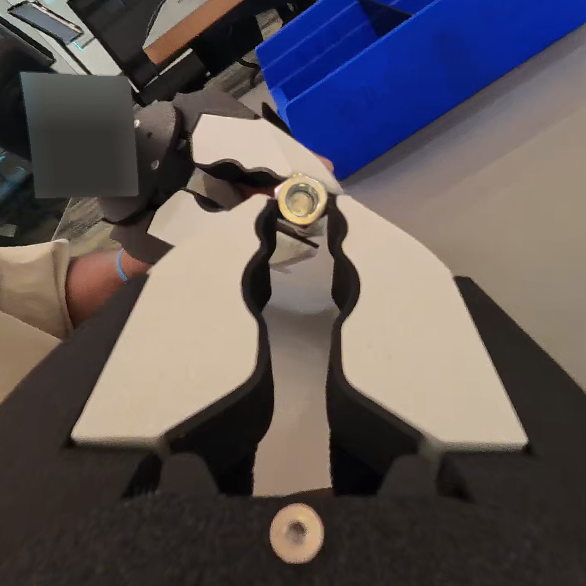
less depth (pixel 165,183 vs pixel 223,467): pixel 223,467
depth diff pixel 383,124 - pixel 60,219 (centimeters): -326.5
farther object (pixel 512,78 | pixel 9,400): pixel 512,78
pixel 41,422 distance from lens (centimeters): 6.9
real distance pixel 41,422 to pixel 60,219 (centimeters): 411.3
